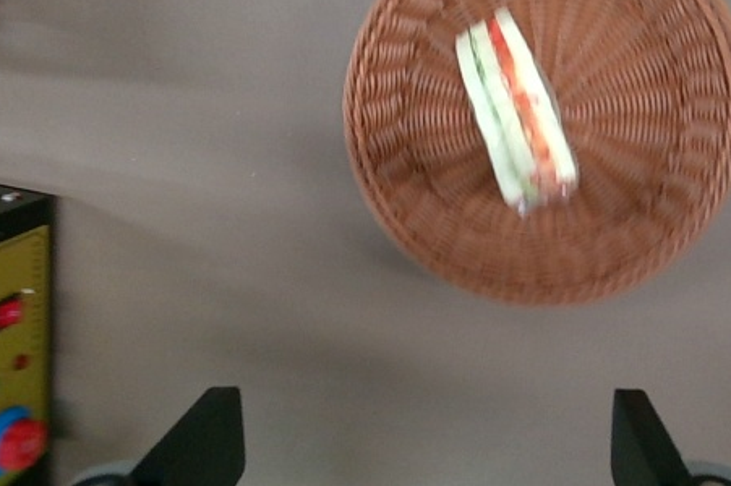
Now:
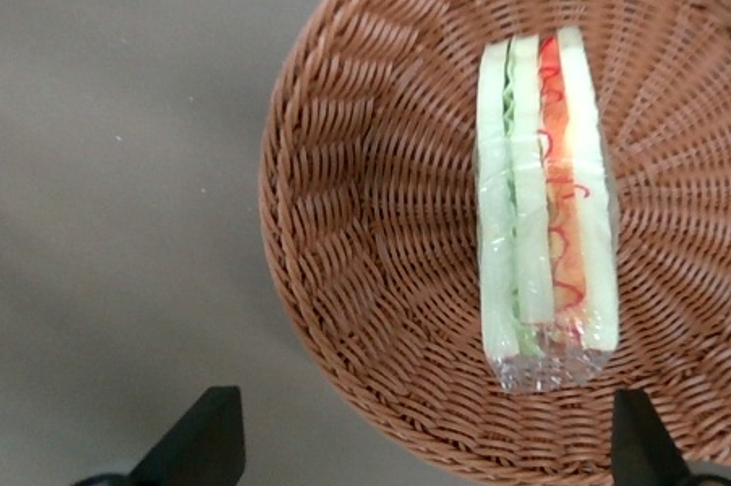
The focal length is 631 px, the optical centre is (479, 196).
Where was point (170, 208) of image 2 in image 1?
[298, 206]
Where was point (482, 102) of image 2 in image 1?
[464, 71]
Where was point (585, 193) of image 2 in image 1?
[536, 102]
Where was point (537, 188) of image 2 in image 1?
[509, 107]
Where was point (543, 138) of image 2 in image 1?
[504, 79]
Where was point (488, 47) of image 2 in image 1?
[458, 39]
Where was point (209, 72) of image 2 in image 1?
[296, 113]
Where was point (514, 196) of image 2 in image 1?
[497, 116]
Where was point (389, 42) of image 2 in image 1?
[399, 56]
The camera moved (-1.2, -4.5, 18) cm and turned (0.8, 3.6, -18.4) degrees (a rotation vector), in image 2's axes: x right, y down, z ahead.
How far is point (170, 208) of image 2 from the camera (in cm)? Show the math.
Match in image 1: (298, 206)
Lens distortion: small
With the camera's turn undone = (298, 206) rotated by (-0.8, -3.6, 18.4) degrees = (260, 150)
Parallax in x = 260 - 170 = 90 px
Pixels from centre = 260 - 479 = -219 px
Depth = (focal length * move right - pixels from centre * move ahead) / parallax = (631 * (-1.2) - (-219) * 18) / 90 = (-757.2 - (-3942)) / 90 = 3184.8 / 90 = 35.4 cm
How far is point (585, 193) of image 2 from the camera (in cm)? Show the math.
Match in image 1: (536, 102)
Lens distortion: small
With the camera's turn undone = (536, 102) rotated by (-0.8, -3.6, 18.4) degrees = (522, 128)
Parallax in y = 128 - 193 = -65 px
Pixels from centre = 128 - 196 = -68 px
Depth = (focal length * move down - pixels from centre * move ahead) / parallax = (631 * (-4.5) - (-68) * 18) / (-65) = (-2839.5 - (-1224)) / (-65) = -1615.5 / (-65) = 24.9 cm
